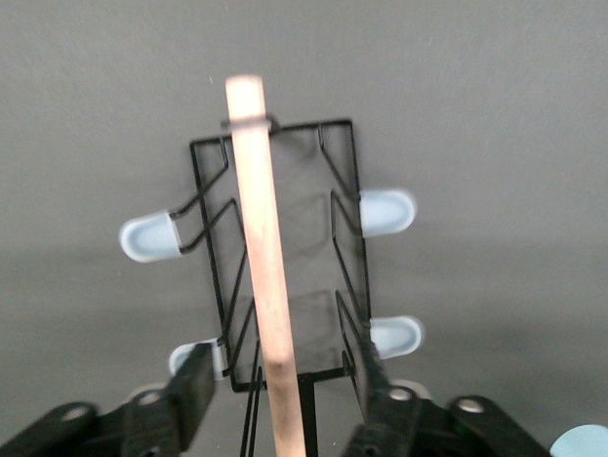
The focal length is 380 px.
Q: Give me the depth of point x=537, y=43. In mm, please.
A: 304 mm
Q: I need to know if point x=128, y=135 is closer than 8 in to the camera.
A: no
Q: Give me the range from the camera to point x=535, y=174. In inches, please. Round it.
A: 13 in
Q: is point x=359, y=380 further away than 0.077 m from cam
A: yes
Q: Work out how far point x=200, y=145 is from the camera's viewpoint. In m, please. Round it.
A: 0.31 m
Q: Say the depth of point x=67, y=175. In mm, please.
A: 314 mm
